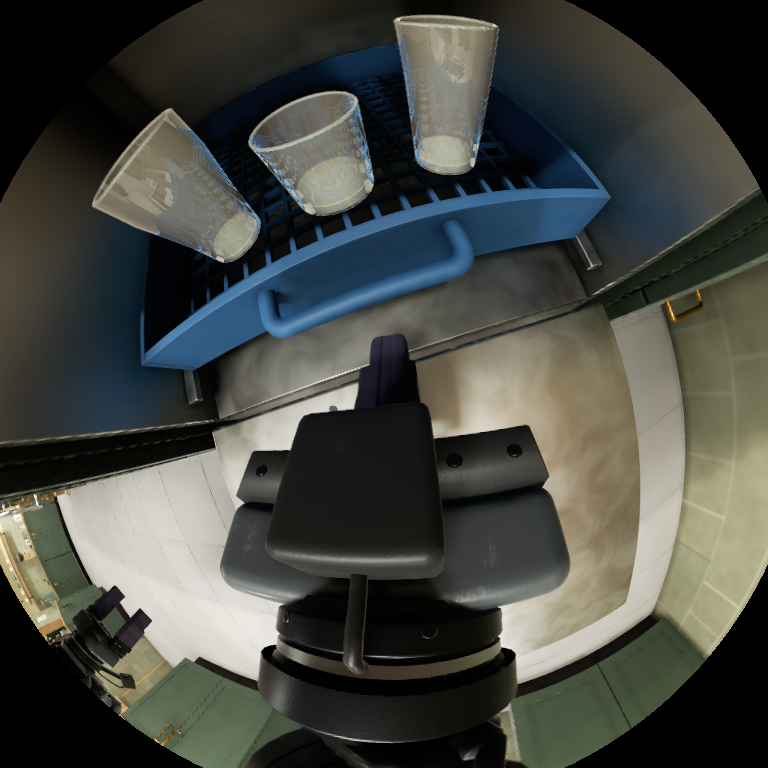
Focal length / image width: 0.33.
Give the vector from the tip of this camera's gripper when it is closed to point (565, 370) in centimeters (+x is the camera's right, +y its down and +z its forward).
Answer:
(16.4, 0.6, 3.9)

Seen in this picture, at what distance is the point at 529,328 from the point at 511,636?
36.9cm

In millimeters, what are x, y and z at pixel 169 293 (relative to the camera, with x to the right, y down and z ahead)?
(-214, -90, 181)

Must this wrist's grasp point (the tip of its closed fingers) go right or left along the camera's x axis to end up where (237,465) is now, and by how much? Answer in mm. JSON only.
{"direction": "left", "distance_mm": 167}

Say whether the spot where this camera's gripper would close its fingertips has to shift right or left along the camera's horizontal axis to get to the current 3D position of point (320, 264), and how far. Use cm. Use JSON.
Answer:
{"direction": "left", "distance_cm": 4.1}

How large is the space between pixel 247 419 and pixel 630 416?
16.14 inches

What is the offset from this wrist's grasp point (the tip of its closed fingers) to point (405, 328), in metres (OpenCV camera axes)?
(0.015, -0.032, 0.070)

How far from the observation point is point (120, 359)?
13.7 centimetres

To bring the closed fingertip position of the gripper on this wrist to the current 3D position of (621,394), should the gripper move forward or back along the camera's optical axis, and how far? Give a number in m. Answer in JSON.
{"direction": "forward", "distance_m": 0.026}

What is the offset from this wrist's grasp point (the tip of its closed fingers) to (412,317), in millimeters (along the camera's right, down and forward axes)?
(21, -42, 69)

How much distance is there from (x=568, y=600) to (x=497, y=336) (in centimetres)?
33.2

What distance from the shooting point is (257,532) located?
0.186 feet

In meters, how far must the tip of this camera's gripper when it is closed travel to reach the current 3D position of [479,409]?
0.10

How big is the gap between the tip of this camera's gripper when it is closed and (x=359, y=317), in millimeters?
92

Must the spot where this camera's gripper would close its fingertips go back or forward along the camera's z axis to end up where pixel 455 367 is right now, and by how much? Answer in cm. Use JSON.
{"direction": "forward", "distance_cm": 5.6}

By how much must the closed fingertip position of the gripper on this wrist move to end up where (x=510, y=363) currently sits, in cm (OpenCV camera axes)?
(10.6, 0.0, 4.9)

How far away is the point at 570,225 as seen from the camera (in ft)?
0.45

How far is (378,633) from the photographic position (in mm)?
31

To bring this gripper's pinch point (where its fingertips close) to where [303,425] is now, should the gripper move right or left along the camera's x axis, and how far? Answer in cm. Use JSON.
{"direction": "left", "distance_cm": 2.4}

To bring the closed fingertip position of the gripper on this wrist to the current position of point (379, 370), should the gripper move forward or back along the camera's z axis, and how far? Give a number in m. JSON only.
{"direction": "back", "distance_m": 0.036}
